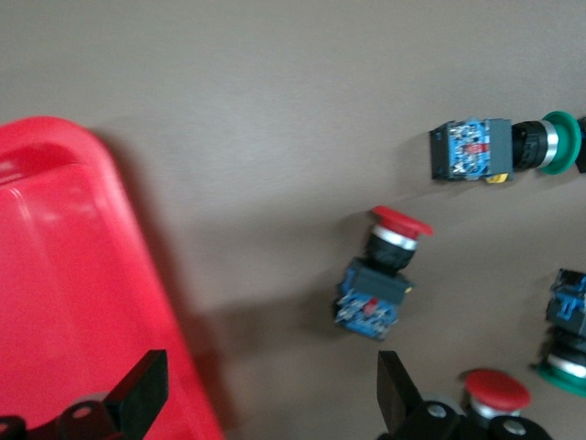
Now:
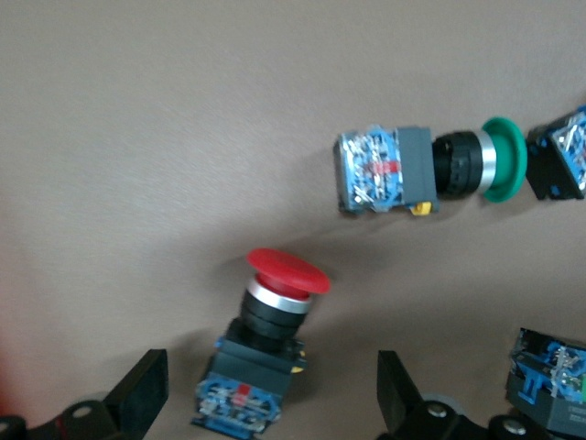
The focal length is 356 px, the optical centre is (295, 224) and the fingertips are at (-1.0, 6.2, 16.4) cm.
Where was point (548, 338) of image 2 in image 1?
[582, 274]
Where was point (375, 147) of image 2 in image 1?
[471, 133]
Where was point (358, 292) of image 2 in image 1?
[444, 239]
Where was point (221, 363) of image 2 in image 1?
[358, 283]
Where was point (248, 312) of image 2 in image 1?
[376, 248]
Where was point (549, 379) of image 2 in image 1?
[582, 301]
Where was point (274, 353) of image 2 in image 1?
[394, 278]
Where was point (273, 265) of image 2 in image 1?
[394, 215]
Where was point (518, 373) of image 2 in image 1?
[557, 300]
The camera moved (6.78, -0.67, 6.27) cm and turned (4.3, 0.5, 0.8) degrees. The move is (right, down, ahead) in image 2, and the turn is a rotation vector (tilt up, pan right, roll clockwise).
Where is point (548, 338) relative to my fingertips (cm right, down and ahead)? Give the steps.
Same point in image 1: (582, 274)
Lens distortion: small
Corrected for the turn = (582, 274) rotated by (-4.3, -0.5, -0.8) degrees = (581, 297)
Parallax in y = 297 - 338 = -41 px
Pixels from centre = 297 - 224 = 73 px
Depth = (focal length × move down - pixels from centre × move ahead) / parallax = (356 × (-0.67) - 73 × 6.27) / (-41) = (-238.52 - 457.71) / (-41) = -696.23 / (-41) = 17.0 cm
Right of the camera = (x - centre x) × depth / focal length = (548 - 295) × 17.0 / 356 = 12.1 cm
Down from the camera = (y - centre y) × depth / focal length = (338 - 224) × 17.0 / 356 = 5.4 cm
Offset = (right, down, depth) - fingertips = (12.1, 5.4, 17.0) - (-1.0, 6.2, 16.4) = (13.1, -0.8, 0.6) cm
If I closed now, would that point be between the fingertips? no
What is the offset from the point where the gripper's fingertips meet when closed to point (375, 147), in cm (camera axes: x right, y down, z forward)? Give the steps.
Same point in image 1: (471, 133)
Lens distortion: small
Corrected for the turn = (471, 133) rotated by (-4.3, -0.5, -0.8) degrees = (463, 159)
Parallax in x = 463 - 375 = 88 px
Pixels from centre = 463 - 295 = 168 px
Depth = (focal length × move right - pixels from centre × move ahead) / parallax = (356 × 6.78 - 168 × 6.27) / 88 = (2413.68 - 1053.36) / 88 = 1360.32 / 88 = 15.5 cm
Right of the camera = (x - centre x) × depth / focal length = (375 - 295) × 15.5 / 356 = 3.5 cm
Down from the camera = (y - centre y) × depth / focal length = (147 - 224) × 15.5 / 356 = -3.4 cm
Offset = (right, down, depth) - fingertips = (3.5, -3.4, 15.5) - (-1.0, 6.2, 16.4) = (4.5, -9.6, -0.9) cm
If I closed now, would that point be between the fingertips? no
